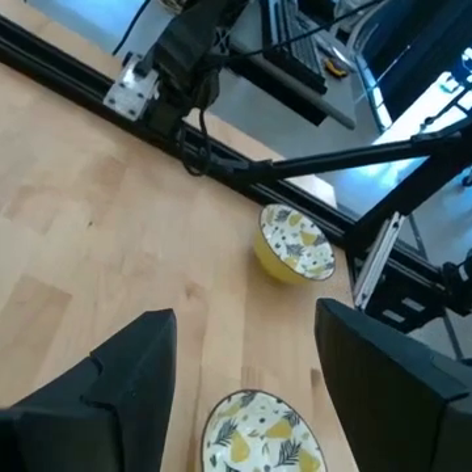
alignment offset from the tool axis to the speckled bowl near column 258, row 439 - 3.9 cm to the right; 23.8 cm down
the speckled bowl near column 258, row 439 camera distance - 37.4 cm
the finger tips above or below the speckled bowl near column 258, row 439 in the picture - above
